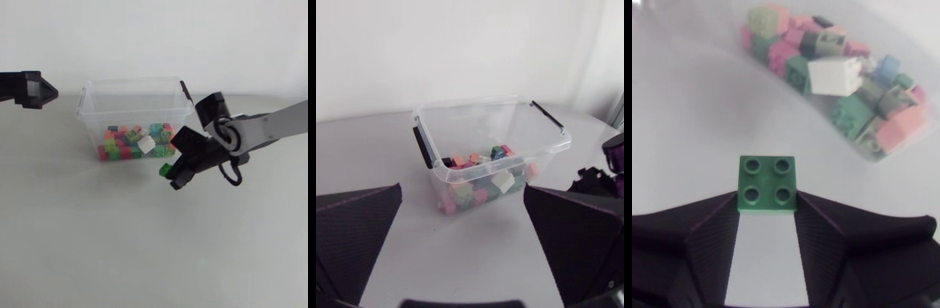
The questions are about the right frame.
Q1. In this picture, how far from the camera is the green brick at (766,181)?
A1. 101mm.

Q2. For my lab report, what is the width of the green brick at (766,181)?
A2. 30mm.

